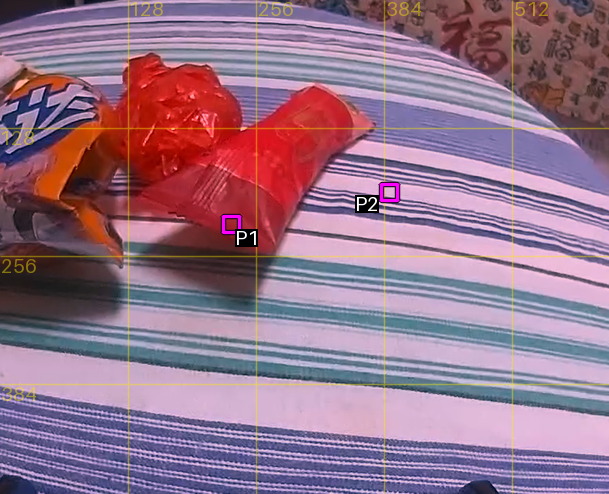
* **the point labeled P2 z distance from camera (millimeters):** 200
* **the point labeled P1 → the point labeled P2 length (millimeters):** 83
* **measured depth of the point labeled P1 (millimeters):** 140
